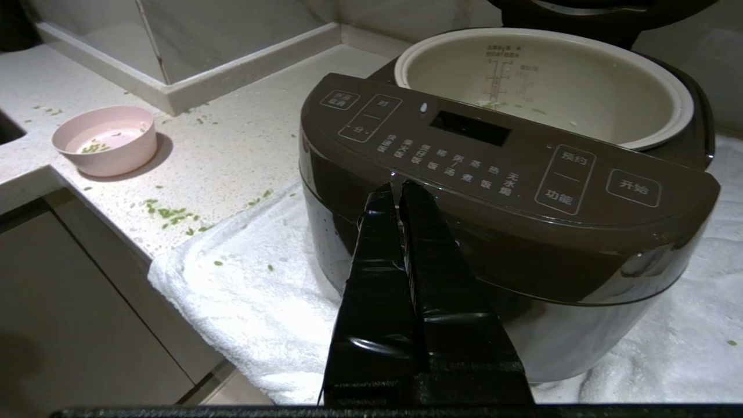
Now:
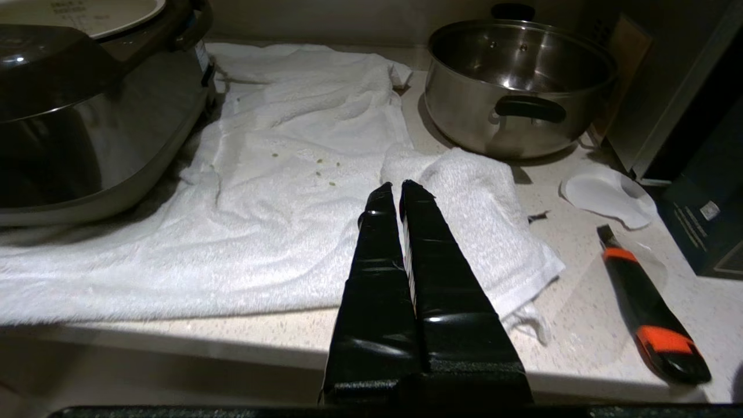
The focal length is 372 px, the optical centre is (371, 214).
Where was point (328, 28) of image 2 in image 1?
hidden
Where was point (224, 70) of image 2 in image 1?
hidden
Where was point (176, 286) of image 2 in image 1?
[310, 350]
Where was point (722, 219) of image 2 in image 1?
out of view
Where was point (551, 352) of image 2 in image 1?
out of view
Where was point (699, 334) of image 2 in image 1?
out of view
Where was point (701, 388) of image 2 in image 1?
out of view
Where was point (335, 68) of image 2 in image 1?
hidden
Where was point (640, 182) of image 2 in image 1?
out of view
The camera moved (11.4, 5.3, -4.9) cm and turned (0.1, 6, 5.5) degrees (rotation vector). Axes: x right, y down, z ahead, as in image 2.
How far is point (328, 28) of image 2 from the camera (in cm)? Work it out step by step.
In image 1: hidden, so can't triangulate
Estimated depth ~ 76.7 cm
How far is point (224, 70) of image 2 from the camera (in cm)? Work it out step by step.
In image 1: hidden, so can't triangulate
Estimated depth ~ 70.5 cm
